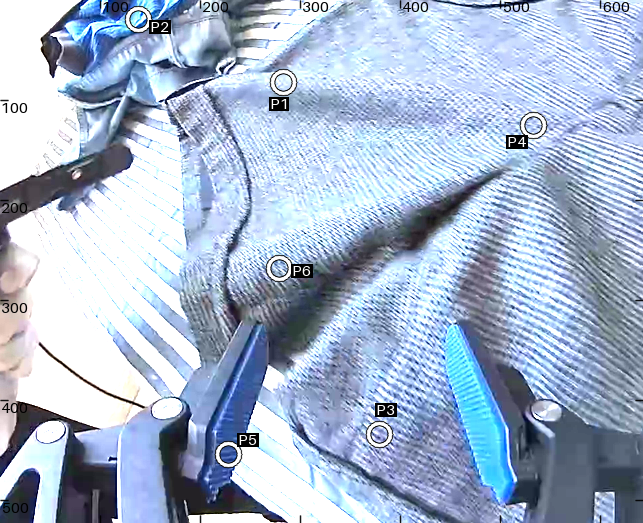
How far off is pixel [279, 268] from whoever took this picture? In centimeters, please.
19.7 centimetres or so.
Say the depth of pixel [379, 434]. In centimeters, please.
Somewhere near 15.4 centimetres.
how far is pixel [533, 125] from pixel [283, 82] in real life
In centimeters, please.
Around 16.9 centimetres.
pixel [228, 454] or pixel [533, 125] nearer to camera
That would be pixel [228, 454].
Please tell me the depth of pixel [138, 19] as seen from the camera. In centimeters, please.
It's about 29.0 centimetres away.
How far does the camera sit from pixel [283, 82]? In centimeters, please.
It's 26.8 centimetres away.
